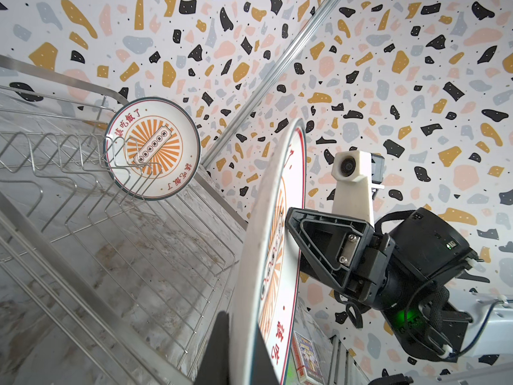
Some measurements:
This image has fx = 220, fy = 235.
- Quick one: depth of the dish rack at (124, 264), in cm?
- Estimated at 31.8 cm.
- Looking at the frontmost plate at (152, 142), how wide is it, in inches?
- Just about 6.9 in.
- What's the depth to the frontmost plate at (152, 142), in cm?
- The frontmost plate at (152, 142) sits about 41.6 cm away.
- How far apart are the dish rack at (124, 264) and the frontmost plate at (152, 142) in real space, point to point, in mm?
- Close to 214 mm.
